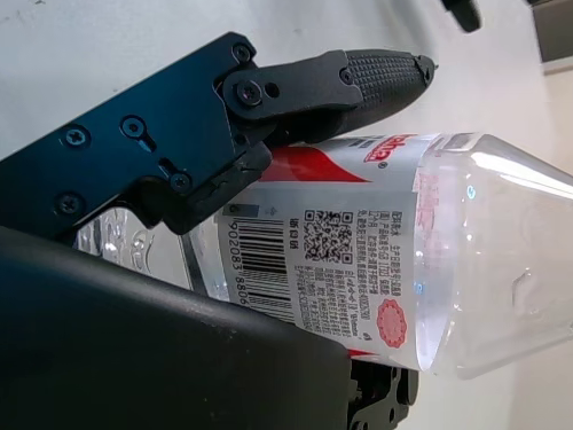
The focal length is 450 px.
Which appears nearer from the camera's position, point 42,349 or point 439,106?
point 42,349

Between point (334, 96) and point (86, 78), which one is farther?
point (86, 78)

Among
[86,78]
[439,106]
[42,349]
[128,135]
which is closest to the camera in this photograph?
[42,349]

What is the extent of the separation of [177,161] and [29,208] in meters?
0.023

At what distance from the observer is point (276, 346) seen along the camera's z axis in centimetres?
7.1

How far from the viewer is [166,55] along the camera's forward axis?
7.61 inches

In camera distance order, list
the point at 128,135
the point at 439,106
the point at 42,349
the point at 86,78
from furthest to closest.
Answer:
the point at 439,106 > the point at 86,78 > the point at 128,135 > the point at 42,349

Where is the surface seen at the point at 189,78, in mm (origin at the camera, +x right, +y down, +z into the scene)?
(-17, -24, 82)

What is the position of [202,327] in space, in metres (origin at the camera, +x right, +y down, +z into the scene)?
(-0.012, 0.016, 0.063)

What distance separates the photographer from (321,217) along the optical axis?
0.092m

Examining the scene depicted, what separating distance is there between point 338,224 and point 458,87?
409 mm

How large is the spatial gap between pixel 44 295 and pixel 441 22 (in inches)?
17.49

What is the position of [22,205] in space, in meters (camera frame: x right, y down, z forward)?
(-0.038, -0.001, 0.068)

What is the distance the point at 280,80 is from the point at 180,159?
0.085ft

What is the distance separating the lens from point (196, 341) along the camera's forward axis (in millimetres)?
63

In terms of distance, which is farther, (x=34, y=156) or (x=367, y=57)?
(x=367, y=57)

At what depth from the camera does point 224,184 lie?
8.3cm

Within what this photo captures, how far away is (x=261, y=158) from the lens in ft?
0.288

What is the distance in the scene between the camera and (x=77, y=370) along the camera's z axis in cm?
5.4

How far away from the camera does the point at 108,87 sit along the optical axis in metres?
0.171

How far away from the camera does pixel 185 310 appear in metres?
0.063

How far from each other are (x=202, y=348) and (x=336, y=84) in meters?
0.060
